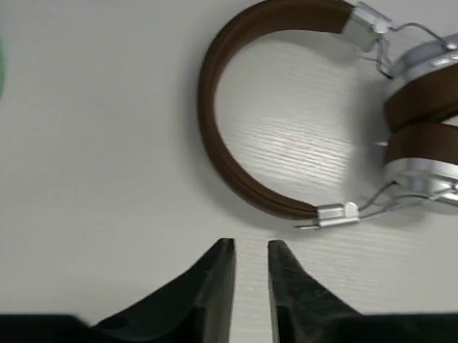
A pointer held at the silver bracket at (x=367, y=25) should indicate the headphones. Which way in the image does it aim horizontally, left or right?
right

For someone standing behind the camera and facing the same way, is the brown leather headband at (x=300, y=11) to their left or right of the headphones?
left

